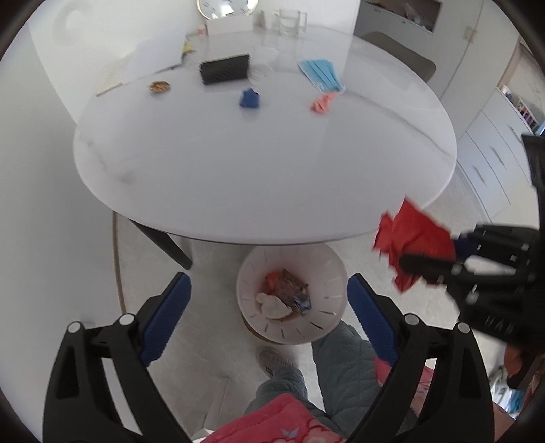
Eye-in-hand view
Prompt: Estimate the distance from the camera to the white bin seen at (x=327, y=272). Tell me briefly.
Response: Roughly 54.0 centimeters from the viewpoint.

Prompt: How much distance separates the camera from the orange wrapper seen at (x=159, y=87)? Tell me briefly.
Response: The depth is 37.4 centimeters.

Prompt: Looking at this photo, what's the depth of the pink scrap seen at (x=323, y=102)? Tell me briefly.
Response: I'd estimate 34.4 centimeters.

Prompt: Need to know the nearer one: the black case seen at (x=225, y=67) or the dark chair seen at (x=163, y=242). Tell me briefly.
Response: The black case is closer to the camera.

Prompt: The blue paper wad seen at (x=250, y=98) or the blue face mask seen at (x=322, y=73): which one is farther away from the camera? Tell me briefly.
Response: The blue face mask, I'd say.

